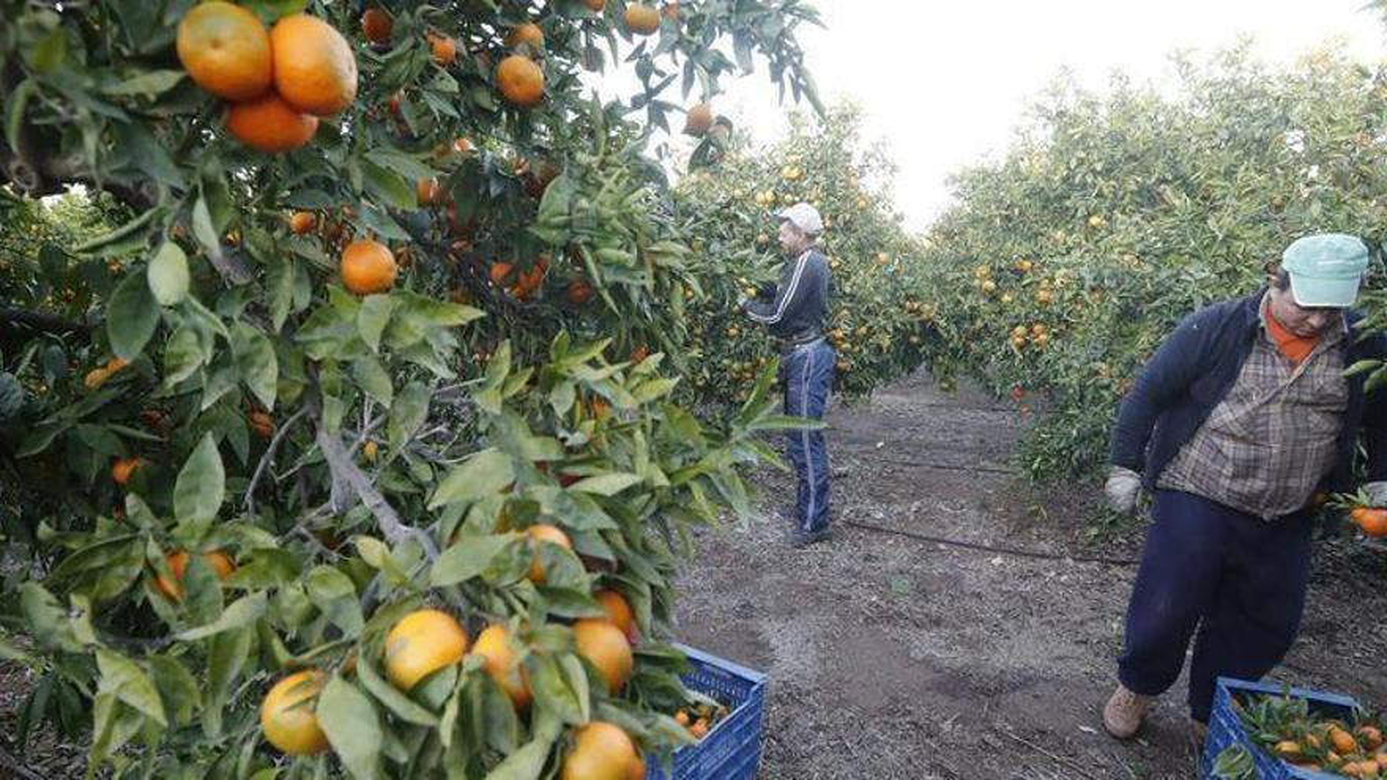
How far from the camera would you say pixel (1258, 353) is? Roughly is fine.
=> 301 cm
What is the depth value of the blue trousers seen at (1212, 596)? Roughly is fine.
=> 326 cm
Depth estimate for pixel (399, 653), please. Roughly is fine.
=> 139 cm
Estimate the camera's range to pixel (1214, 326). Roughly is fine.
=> 306 cm
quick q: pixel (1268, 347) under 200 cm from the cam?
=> no
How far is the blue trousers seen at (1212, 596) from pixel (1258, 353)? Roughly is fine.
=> 83 cm
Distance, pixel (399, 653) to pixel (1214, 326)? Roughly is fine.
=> 269 cm
